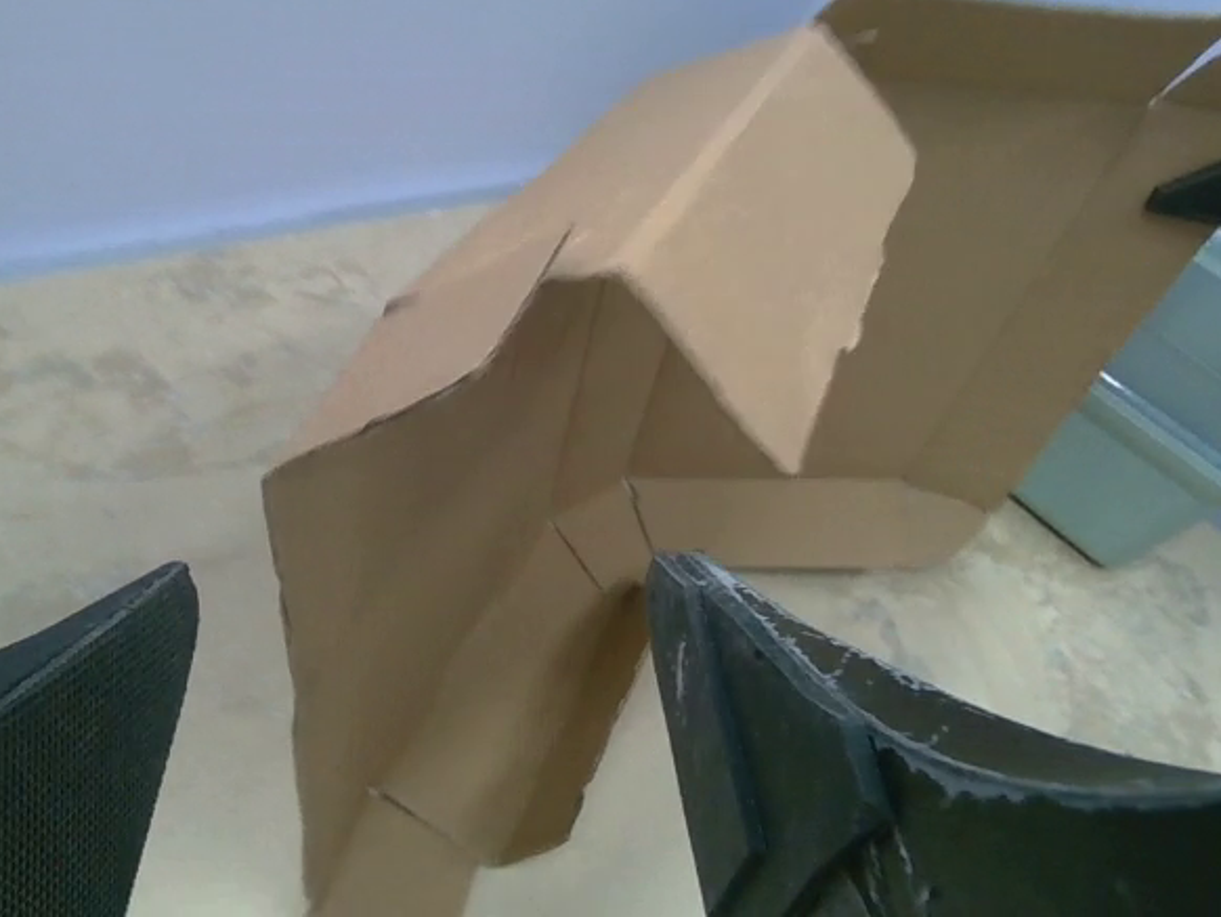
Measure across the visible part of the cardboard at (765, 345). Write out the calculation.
True size: about 39.3 cm
Endpoints: (297, 744), (1152, 17)
Apparent size = sqrt((1152 - 297)^2 + (744 - 17)^2) = 1122 px
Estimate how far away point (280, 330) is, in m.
0.575
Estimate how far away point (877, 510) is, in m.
0.550
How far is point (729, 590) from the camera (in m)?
0.124
